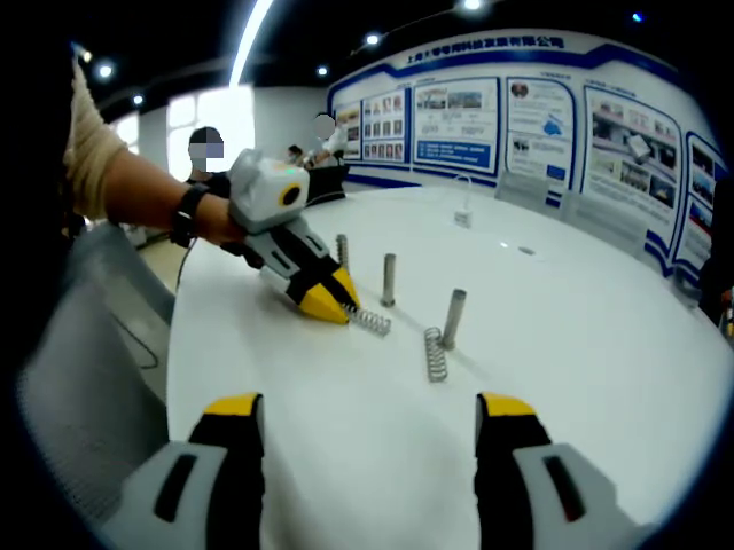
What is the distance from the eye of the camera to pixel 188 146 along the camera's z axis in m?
0.843

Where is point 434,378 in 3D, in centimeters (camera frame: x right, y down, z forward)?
(4.9, 7.4, 17.4)

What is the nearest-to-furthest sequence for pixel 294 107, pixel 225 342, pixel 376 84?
pixel 225 342, pixel 376 84, pixel 294 107

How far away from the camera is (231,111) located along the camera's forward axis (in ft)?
9.639

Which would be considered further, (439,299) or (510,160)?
(510,160)

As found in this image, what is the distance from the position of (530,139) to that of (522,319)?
7.000 ft

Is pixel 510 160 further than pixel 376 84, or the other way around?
pixel 376 84

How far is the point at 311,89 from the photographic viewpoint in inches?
140.32

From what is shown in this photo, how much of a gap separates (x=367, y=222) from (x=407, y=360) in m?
0.401

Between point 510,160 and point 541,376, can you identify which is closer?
point 541,376

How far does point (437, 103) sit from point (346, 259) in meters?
2.758

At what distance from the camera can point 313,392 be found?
0.165 metres

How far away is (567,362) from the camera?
173mm

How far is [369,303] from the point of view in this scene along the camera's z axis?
26.7 cm

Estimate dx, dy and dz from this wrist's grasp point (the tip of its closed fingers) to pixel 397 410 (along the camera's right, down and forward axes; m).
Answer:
(0.015, 0.028, 0.028)

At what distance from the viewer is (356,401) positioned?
16.0 centimetres

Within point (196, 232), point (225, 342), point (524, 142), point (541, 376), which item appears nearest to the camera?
point (541, 376)

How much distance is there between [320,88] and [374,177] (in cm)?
255.8

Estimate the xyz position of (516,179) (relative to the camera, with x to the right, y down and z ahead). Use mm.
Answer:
(1189, -853, 1582)

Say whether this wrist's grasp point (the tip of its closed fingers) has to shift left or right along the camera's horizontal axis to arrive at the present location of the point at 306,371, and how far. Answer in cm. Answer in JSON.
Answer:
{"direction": "left", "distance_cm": 5.6}

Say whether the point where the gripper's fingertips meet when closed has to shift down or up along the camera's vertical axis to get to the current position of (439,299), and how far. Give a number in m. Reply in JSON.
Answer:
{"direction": "up", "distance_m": 0.043}

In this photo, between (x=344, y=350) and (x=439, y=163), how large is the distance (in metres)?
2.753

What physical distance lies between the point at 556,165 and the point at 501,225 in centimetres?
162.7

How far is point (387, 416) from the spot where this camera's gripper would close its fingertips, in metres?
0.039

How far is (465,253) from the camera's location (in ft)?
1.284

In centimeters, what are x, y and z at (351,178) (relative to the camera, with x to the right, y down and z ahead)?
(-34.7, -187.8, 401.2)

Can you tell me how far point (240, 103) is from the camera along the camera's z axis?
2956 millimetres
